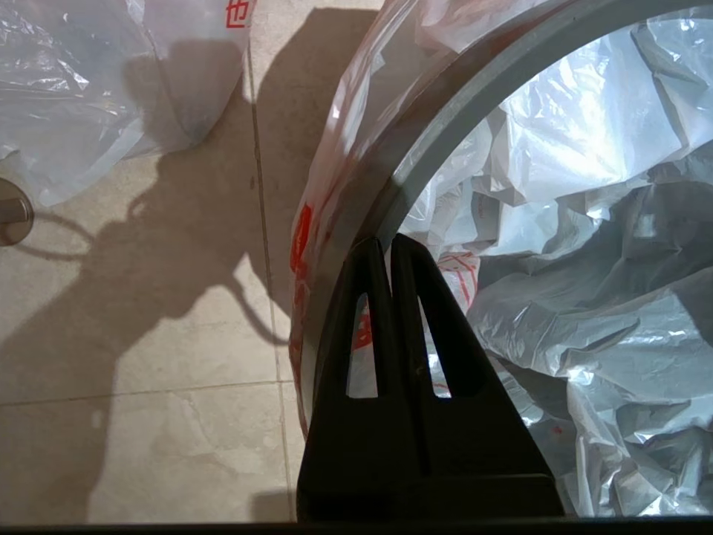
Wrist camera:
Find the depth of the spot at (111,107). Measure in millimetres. 315 mm
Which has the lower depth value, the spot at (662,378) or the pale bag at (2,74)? the spot at (662,378)
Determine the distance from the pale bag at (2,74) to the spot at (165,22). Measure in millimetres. 105 mm
